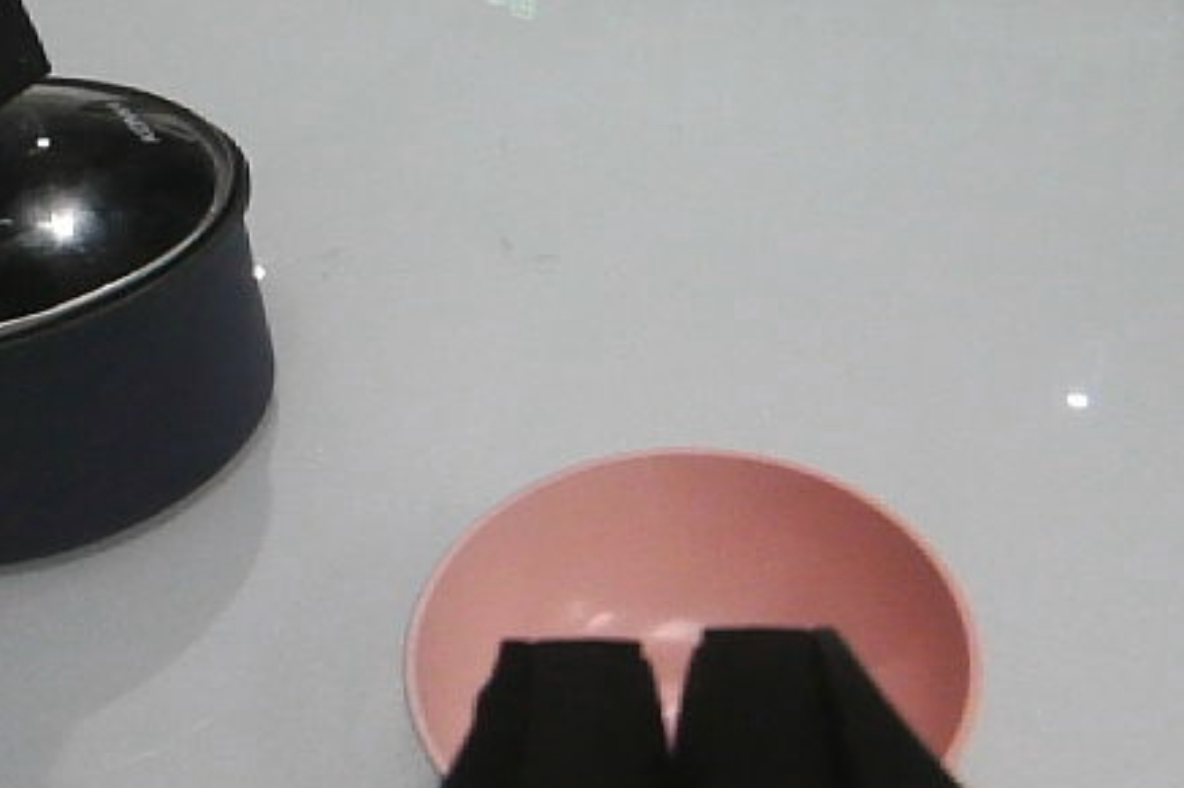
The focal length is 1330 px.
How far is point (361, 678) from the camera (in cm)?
38.3
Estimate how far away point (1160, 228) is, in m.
0.57
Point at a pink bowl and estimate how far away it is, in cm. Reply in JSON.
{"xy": [703, 553], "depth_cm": 37.7}
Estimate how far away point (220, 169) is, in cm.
44.2
